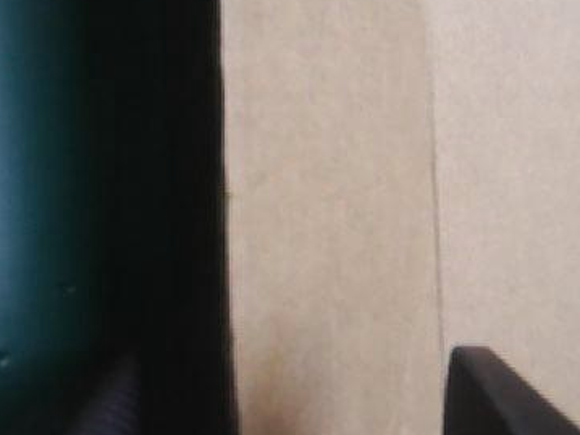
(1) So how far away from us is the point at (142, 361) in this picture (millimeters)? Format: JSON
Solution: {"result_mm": 127}
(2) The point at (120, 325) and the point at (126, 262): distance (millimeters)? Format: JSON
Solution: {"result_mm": 10}
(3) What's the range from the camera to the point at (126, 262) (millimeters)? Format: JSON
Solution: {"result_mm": 123}
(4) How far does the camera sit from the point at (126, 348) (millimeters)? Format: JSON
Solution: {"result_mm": 119}
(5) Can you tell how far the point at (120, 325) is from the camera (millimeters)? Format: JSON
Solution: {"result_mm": 123}
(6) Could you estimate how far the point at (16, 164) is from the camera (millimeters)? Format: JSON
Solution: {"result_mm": 110}
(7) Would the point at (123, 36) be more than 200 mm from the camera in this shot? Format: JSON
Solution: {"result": false}
